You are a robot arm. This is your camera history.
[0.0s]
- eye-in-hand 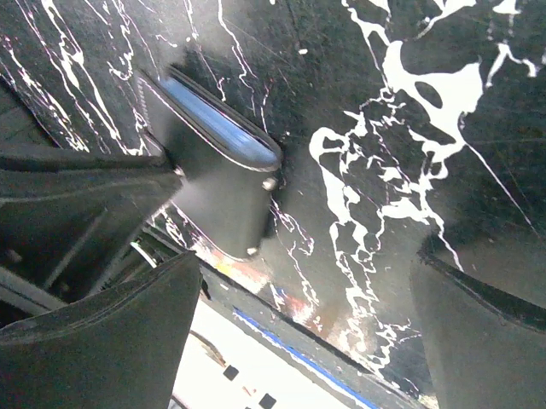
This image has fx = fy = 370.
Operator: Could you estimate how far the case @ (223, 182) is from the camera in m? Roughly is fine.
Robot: Estimated at 0.19 meters.
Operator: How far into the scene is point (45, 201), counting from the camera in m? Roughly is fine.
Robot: It's 0.15 meters away.
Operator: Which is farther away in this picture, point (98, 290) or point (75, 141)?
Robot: Point (75, 141) is more distant.
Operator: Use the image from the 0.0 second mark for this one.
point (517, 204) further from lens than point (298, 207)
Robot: No
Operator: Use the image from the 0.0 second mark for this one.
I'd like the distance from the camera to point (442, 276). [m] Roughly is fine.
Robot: It's about 0.11 meters away.
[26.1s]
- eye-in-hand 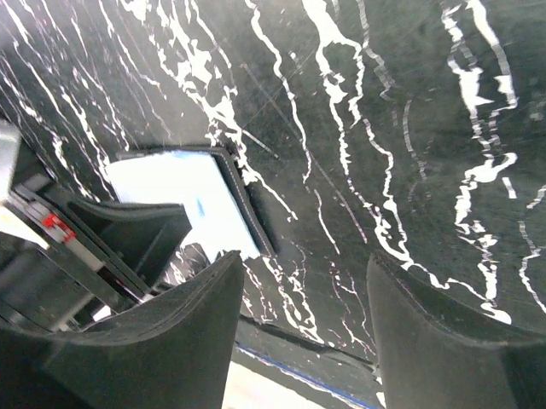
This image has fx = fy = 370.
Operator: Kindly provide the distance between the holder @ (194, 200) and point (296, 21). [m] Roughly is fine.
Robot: I'd say 0.18 meters.
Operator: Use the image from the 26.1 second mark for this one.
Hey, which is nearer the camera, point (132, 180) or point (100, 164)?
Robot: Point (132, 180) is closest.
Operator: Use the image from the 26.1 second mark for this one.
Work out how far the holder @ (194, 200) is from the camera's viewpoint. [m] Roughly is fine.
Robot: Its depth is about 0.32 meters.
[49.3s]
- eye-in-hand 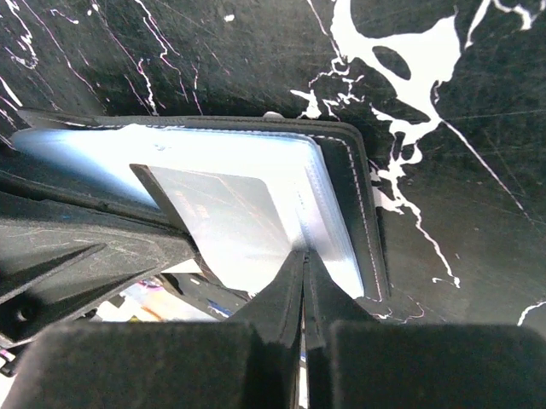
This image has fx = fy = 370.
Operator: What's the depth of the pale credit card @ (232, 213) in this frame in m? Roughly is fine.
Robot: Around 0.14 meters.
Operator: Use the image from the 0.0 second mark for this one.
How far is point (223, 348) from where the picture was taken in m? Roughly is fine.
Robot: I'd say 0.74 meters.
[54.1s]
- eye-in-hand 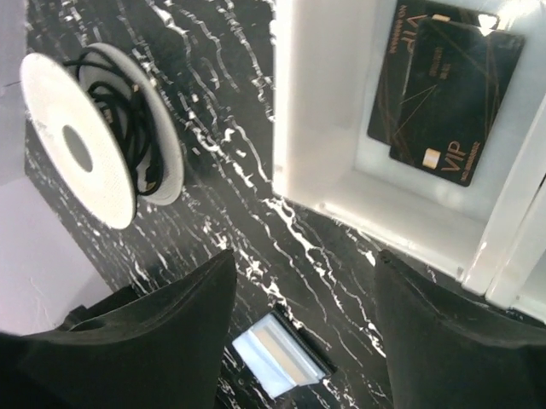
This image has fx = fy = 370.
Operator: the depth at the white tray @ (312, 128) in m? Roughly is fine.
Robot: It's about 0.20 meters away.
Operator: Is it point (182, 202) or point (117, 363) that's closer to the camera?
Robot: Point (117, 363) is the nearer one.
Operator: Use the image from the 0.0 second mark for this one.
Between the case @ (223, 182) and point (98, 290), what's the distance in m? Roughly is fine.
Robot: Straight line: 0.08 meters.
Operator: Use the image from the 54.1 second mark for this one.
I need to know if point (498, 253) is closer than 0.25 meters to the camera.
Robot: Yes
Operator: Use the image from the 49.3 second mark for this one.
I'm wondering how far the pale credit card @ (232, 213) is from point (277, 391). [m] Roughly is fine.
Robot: 0.09 meters or so.
